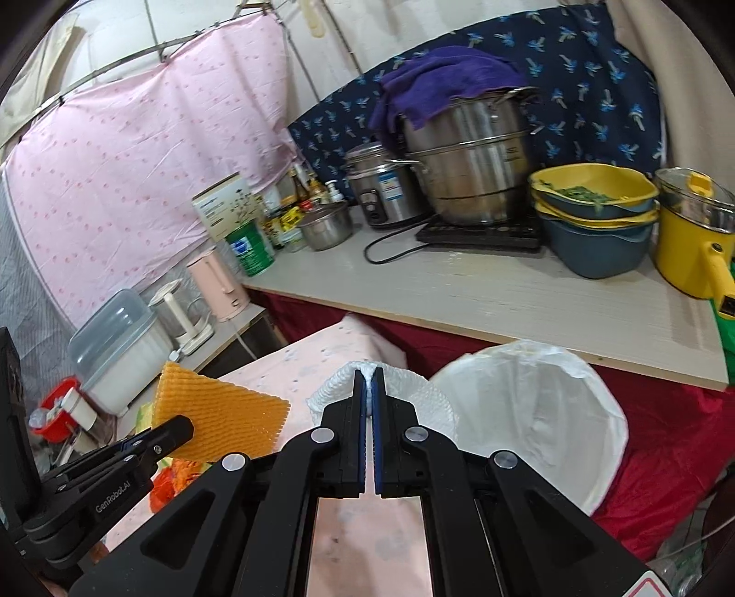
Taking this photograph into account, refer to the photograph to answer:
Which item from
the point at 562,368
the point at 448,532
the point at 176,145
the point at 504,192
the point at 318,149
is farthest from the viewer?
the point at 318,149

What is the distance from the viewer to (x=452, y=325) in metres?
0.40

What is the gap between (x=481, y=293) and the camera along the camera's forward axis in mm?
436

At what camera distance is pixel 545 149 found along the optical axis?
61.7cm

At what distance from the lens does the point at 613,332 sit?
0.866 feet

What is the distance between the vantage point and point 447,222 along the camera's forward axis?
0.59 m

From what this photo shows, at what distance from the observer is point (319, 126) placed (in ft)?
3.38

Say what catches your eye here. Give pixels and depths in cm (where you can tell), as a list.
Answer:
- white-lined trash bin [551, 413]: 32.2 cm
- white foam net [404, 395]

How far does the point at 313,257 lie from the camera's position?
88.8 centimetres

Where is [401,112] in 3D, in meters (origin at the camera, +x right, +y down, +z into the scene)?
(0.054, -0.337, 0.404)

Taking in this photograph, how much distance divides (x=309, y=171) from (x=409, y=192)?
30.07 inches

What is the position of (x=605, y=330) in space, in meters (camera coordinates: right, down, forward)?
(0.305, 0.028, 0.274)

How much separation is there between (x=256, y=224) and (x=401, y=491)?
3.504 feet

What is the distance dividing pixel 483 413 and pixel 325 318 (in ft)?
1.93

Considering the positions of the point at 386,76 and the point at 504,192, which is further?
the point at 504,192

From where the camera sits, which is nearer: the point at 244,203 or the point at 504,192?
the point at 504,192

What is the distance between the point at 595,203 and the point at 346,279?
53.2 cm

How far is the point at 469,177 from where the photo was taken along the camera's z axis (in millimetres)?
464
